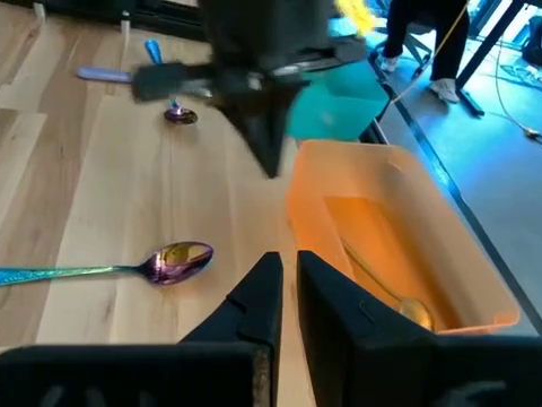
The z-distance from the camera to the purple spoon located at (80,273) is 25.8cm.
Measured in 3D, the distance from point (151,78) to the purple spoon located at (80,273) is 14.6cm.
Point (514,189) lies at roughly 225.6cm from the camera.
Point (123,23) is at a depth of 49.0cm.
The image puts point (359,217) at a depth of 38.3cm.
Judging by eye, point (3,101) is 34.7cm from the camera.
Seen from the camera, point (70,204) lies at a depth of 29.4cm.
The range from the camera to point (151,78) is 22.8cm.
